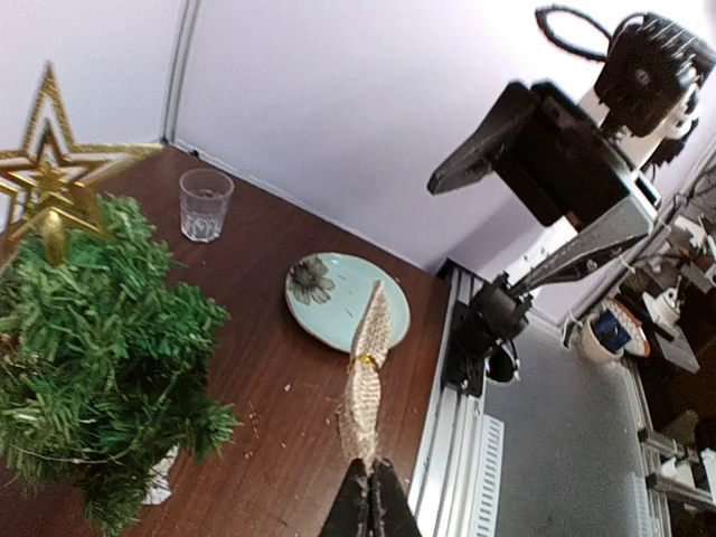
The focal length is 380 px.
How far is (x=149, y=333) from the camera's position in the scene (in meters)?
0.179

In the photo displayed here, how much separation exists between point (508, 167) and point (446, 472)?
14.96 inches

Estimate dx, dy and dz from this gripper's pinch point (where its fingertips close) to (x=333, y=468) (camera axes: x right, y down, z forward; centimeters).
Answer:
(-3.9, 15.9, 29.4)

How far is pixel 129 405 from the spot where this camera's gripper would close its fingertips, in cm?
14.1

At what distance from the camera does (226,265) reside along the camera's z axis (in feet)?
1.783

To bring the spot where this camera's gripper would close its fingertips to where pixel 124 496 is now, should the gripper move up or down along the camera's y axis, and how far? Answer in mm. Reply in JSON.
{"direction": "down", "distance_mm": 68}

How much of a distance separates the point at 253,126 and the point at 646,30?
0.735 metres

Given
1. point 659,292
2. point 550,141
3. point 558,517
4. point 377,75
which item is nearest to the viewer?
point 550,141

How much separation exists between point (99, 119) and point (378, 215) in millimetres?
591

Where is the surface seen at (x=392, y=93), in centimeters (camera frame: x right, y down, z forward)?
(4.4, -32.7, 60.5)

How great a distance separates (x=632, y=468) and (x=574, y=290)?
39.2cm

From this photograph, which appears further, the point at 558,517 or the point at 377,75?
the point at 377,75

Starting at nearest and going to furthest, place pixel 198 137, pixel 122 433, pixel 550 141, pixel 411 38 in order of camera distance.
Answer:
pixel 122 433
pixel 550 141
pixel 411 38
pixel 198 137

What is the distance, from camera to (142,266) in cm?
18.8

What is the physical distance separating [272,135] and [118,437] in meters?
0.681

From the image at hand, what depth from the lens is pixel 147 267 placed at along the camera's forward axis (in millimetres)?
188

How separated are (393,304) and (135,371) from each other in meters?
0.455

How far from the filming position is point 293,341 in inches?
19.48

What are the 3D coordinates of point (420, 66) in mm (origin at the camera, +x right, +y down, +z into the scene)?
(89, -360, 564)

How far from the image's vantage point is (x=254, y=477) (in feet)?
1.134

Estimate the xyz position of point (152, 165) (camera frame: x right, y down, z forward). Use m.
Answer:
(-0.431, -0.230, 0.649)

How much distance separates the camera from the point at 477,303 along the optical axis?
53.9 centimetres

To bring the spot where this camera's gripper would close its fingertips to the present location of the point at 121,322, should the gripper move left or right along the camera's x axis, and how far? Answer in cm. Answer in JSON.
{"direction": "left", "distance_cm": 12.5}

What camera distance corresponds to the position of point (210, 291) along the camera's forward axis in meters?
0.498

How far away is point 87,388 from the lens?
0.134 metres

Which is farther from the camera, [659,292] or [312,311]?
[659,292]

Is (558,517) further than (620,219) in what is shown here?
Yes
